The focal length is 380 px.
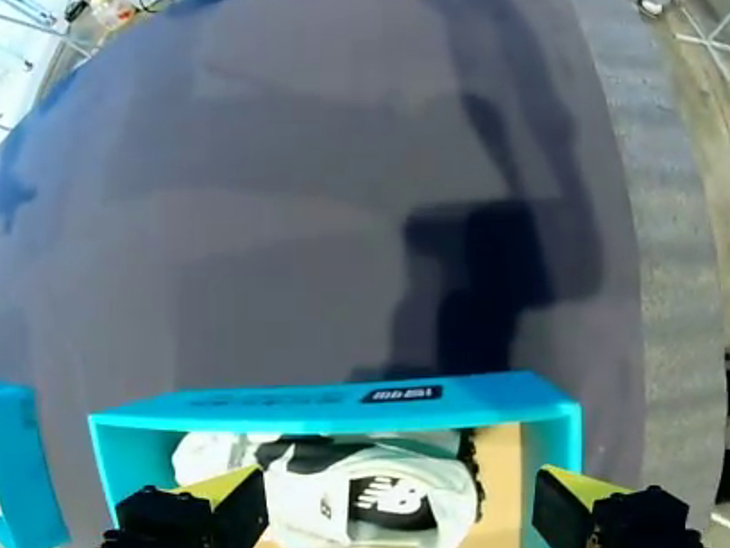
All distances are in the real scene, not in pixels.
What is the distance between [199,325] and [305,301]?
128mm

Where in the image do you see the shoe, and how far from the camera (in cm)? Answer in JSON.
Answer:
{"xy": [373, 502], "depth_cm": 27.0}

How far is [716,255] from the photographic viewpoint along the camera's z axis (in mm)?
279

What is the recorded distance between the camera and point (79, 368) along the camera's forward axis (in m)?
0.43

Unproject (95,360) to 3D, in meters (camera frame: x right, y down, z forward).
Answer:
(-0.378, 0.102, 0.419)

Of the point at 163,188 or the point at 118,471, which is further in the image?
the point at 163,188

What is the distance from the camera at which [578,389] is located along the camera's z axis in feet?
0.96

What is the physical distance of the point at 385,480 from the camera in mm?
275

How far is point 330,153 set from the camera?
37.4 cm

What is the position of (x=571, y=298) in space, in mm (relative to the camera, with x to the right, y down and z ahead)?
(187, 17, 307)

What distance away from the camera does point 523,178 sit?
1.087 ft

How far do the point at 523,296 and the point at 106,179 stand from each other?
566 millimetres

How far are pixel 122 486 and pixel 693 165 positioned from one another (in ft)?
2.20

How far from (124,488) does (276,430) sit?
201 millimetres

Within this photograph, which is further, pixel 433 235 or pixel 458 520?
pixel 433 235

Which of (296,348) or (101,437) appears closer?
(101,437)

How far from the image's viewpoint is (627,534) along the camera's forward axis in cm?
5.0

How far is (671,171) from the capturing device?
0.30 m
